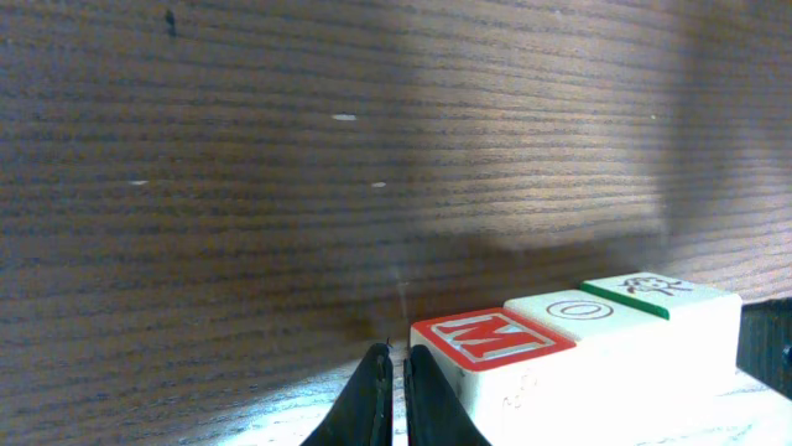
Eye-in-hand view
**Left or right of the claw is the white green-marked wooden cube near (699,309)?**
right

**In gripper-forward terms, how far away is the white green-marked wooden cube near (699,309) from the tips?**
about 0.014 m

